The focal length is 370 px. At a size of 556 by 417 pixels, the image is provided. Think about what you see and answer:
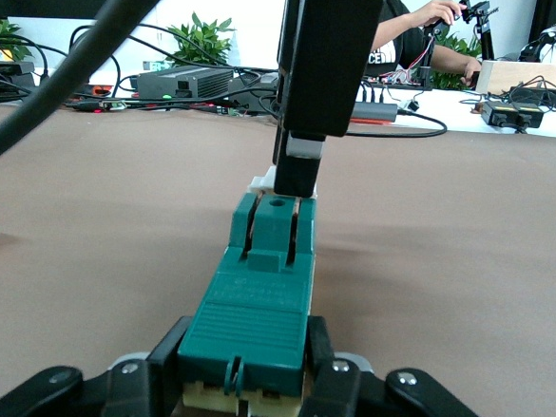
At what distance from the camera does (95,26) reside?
0.095 m

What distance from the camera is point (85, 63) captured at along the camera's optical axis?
10.1 cm

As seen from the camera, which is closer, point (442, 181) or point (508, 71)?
point (442, 181)

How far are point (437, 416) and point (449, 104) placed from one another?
3.064ft

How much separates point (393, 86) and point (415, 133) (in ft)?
2.204

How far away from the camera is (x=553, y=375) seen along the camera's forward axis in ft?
0.505

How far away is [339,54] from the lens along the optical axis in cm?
15.3

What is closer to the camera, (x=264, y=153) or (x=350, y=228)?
(x=350, y=228)

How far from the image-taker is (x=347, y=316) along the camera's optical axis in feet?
0.604

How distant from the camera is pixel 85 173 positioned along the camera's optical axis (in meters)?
0.358

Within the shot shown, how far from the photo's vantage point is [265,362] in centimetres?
12.2

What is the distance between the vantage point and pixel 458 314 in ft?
0.616

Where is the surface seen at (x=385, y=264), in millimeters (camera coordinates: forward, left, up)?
(229, -67, -35)

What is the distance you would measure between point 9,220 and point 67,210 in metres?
0.037

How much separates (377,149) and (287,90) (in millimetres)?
326

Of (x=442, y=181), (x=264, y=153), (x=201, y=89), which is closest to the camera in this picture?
(x=442, y=181)

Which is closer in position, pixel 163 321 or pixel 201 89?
pixel 163 321

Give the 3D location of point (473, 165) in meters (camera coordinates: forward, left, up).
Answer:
(0.425, -0.228, 0.050)

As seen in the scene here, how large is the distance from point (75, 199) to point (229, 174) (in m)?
0.138

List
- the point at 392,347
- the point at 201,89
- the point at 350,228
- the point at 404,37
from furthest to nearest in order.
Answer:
1. the point at 404,37
2. the point at 201,89
3. the point at 350,228
4. the point at 392,347

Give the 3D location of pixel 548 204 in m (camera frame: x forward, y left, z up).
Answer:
(0.326, -0.243, 0.003)

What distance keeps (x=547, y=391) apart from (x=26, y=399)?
0.609ft

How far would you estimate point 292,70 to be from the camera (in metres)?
0.160
